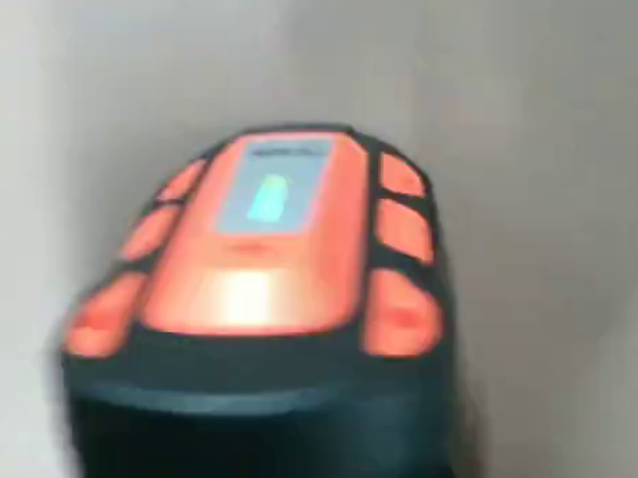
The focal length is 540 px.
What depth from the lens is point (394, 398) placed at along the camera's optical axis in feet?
0.251

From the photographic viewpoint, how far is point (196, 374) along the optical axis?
7.6cm

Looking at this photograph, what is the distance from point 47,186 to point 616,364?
18.2 cm

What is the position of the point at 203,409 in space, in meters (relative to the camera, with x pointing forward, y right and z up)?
(0.073, -0.016, -0.023)

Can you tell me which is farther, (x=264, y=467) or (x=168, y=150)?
(x=168, y=150)

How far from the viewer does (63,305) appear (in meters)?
0.172

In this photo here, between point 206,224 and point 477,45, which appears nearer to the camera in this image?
point 206,224

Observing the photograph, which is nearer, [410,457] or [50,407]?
[410,457]

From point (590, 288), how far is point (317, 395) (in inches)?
4.54

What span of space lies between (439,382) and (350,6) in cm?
11.1

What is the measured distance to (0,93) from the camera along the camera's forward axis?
0.165 m

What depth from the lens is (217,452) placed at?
0.073 metres

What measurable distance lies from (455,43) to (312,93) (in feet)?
0.136

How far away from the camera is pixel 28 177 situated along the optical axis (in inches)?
6.61

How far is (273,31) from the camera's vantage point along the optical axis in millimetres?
156

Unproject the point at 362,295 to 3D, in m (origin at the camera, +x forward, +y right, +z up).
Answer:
(0.091, 0.007, -0.010)

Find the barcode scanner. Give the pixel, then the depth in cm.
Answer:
(267, 388), 7.4 cm

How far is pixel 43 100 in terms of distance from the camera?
164 mm
